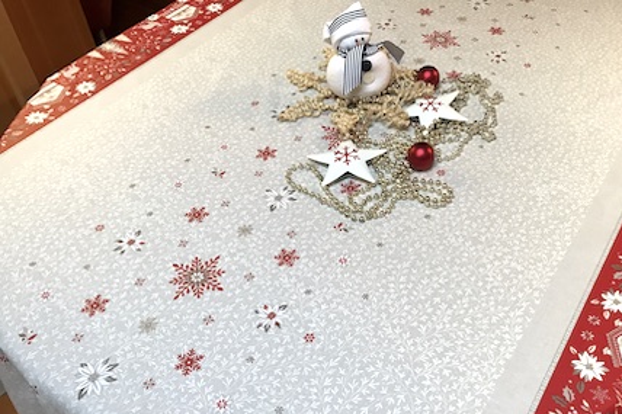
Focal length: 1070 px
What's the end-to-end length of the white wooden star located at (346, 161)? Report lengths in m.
0.10
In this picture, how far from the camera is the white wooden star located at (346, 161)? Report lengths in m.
1.41
